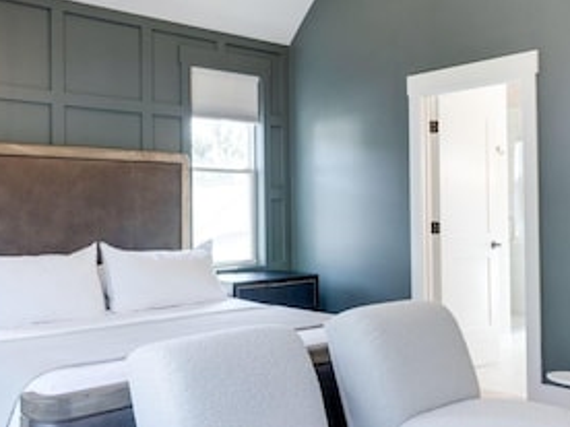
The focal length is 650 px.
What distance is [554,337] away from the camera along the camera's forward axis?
4.14m

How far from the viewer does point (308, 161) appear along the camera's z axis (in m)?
5.75

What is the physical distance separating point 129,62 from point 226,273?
1844 millimetres

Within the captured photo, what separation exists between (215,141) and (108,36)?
1.25 metres

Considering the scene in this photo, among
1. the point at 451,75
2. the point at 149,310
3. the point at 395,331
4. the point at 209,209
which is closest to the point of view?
the point at 395,331

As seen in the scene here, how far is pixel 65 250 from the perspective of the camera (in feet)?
14.3

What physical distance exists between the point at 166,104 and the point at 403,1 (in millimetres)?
1977

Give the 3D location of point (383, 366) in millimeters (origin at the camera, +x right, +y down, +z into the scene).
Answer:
(378, 596, 2577)

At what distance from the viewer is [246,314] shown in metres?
3.76

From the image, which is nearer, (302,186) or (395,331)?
(395,331)

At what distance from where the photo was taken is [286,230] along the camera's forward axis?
586 centimetres

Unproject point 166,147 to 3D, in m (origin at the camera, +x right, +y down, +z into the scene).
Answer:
(-0.95, -0.53, 5.12)

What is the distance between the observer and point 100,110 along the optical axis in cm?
474

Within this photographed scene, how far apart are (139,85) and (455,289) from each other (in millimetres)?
2918

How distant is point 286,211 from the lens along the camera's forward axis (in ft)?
19.2

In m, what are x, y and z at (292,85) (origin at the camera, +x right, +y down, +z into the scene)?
(0.05, -1.16, 5.89)

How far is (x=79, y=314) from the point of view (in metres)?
3.62

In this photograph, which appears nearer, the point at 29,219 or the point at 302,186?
the point at 29,219

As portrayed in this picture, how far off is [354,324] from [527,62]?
97.1 inches

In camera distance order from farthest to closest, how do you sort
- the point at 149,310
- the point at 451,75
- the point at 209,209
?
the point at 209,209 > the point at 451,75 > the point at 149,310

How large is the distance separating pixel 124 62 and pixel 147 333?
250cm

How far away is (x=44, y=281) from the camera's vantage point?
359 cm
